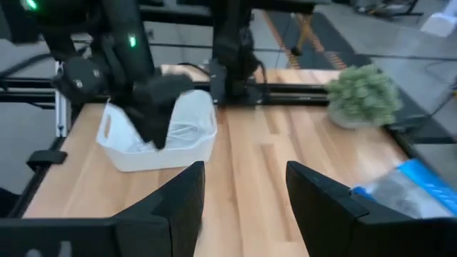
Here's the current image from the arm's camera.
Q: In standard image coordinates, is the x value of the small green plant at (364, 91) greater than half the image width?
A) no
B) yes
A: B
Q: If the hand sits mid-frame, which side of it, left or right, has less room to spare because of the shallow white plastic bin at (133, 155)?
A) left
B) right
A: A
Q: Suppose the robot wants the small green plant at (364, 91) to leave its view as fast as possible. Should it rotate the camera right or left?
A) right
B) left
A: B
Q: Taking min over x of the image's centre point and the shallow white plastic bin at (133, 155), which would be picked, the centre or the object?
A) the object
B) the centre
A: A
